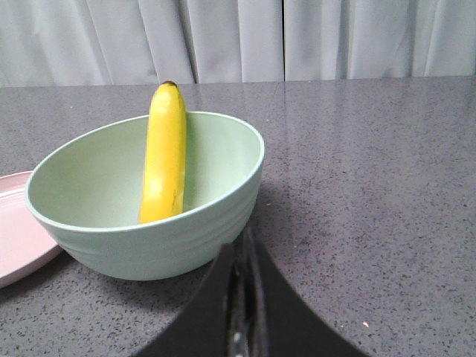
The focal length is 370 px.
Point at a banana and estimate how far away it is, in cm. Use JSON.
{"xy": [166, 148], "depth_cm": 35.4}
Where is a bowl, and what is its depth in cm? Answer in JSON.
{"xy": [83, 193], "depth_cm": 36.4}
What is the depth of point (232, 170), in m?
0.385
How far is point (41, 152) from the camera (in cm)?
58.5
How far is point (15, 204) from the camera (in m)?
0.449
